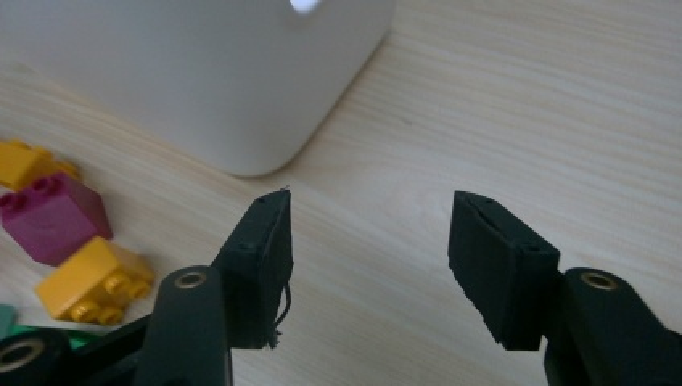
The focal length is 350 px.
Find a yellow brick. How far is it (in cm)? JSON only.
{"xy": [95, 282], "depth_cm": 14.5}
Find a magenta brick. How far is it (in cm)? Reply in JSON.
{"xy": [52, 217], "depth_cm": 16.8}
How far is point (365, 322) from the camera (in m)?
0.162
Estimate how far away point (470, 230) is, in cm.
9.0
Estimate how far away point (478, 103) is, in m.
0.214
